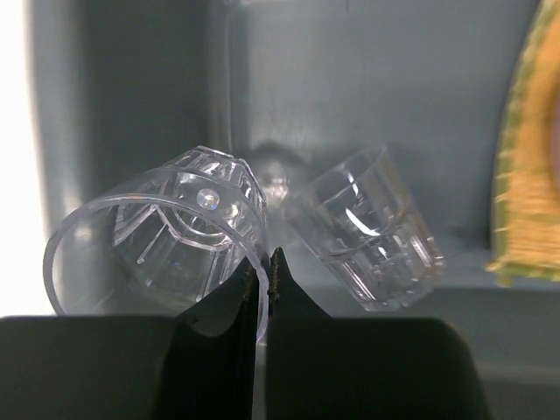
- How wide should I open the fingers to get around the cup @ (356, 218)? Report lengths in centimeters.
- 8.5 cm
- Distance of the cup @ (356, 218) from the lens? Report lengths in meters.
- 0.280 m
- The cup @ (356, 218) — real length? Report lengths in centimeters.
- 12.6 cm
